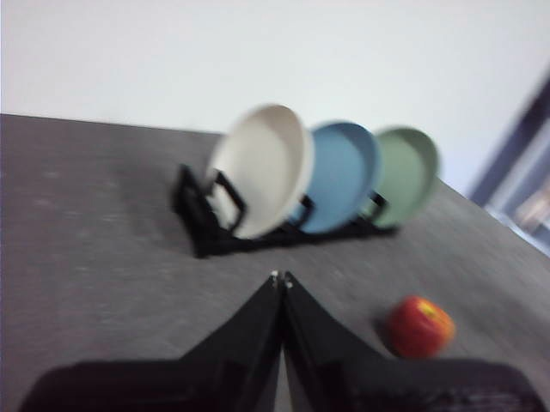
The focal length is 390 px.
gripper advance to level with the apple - 0.263 meters.
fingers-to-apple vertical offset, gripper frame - 0.219 meters down.
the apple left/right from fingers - 0.162 meters to the right.
